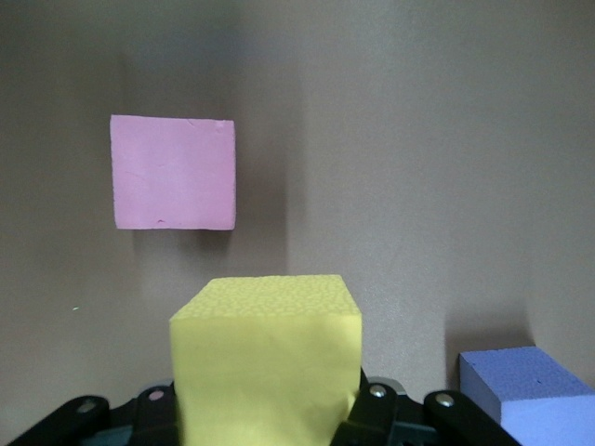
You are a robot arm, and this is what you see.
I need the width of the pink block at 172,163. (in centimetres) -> About 6.5 centimetres across.
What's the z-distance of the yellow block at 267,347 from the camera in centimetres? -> About 11.0 centimetres.
